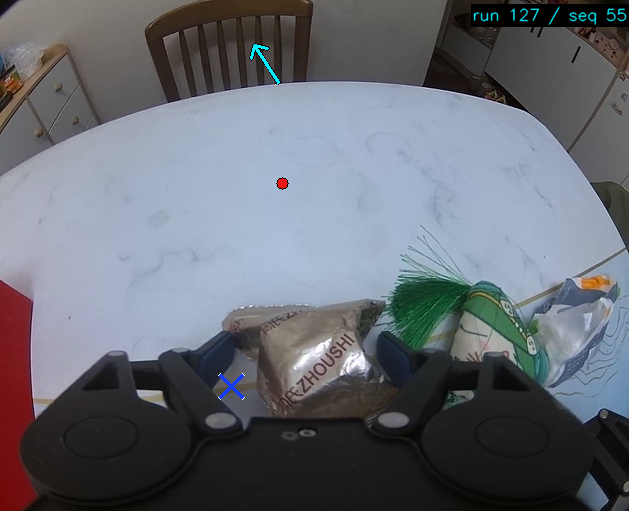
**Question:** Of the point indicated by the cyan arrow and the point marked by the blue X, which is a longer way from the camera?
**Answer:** The point indicated by the cyan arrow

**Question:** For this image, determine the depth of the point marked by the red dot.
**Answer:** 8.8 inches

